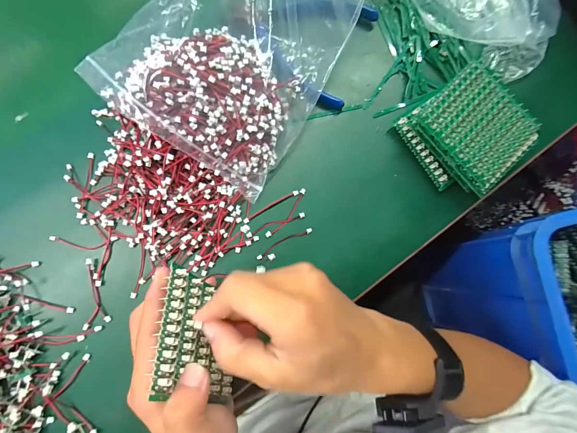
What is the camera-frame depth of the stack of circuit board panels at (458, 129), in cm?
29.0
